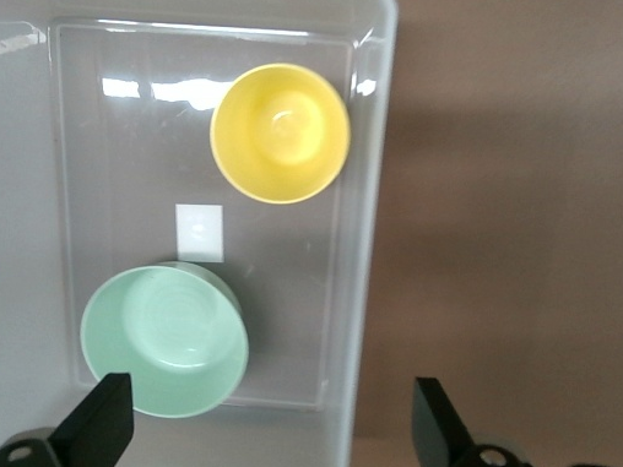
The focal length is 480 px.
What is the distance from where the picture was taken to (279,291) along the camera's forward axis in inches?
14.88

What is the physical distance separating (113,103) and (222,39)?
0.306 feet

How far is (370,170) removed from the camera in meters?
0.26

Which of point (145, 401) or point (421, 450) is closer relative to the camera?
point (421, 450)

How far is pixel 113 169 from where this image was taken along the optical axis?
356 mm

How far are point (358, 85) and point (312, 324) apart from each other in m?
0.19

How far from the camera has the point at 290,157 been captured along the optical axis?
346 millimetres

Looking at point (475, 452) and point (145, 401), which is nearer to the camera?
point (475, 452)

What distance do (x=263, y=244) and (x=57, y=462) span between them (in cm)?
26.9

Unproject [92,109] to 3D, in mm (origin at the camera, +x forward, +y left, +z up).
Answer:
(344, 161, 91)

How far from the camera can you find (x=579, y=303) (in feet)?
1.22

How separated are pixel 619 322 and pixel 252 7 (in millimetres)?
358

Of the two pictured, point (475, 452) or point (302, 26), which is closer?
point (475, 452)

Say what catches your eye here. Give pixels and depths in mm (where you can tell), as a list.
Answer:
- bin (356, 194)
- bowl (163, 342): 389 mm

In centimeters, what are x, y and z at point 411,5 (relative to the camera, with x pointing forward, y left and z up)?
(32.2, -6.8, 15.6)

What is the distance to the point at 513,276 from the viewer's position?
1.209 feet

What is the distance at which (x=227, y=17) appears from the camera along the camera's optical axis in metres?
0.31

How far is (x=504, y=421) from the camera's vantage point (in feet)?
1.31
